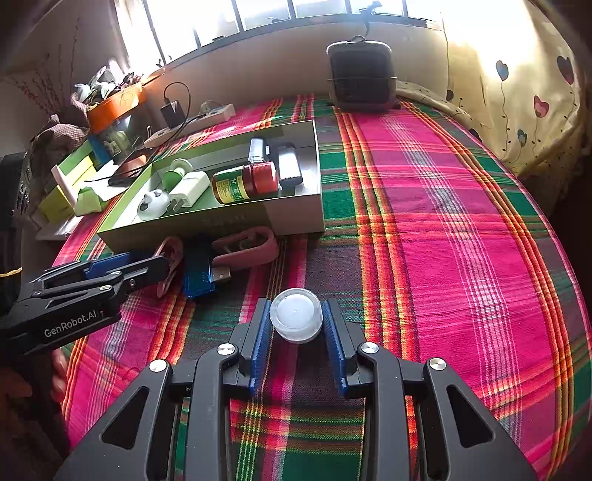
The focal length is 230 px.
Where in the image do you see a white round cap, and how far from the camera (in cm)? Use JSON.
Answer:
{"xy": [295, 320], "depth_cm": 10.7}

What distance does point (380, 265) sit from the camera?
139 millimetres

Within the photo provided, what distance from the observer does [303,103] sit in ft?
1.37

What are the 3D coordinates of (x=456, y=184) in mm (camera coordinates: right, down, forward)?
(157, -62, 174)

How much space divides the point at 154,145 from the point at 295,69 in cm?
40.9

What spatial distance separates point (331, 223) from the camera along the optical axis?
0.17 m

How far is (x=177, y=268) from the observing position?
172 millimetres

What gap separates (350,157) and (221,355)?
228mm

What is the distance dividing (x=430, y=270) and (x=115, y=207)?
319mm

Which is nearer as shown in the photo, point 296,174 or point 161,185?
point 296,174

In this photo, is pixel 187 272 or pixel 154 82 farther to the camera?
pixel 154 82

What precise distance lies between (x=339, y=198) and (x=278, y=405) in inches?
6.28

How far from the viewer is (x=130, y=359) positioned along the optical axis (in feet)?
0.40

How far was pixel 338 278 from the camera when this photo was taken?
5.52 inches

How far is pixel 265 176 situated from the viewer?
185 millimetres

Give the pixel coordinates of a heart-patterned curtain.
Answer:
[518,93]

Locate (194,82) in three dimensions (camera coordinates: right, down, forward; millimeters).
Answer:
(-292, -485, 486)

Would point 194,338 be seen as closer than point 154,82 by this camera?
Yes

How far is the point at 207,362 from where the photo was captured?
67 millimetres
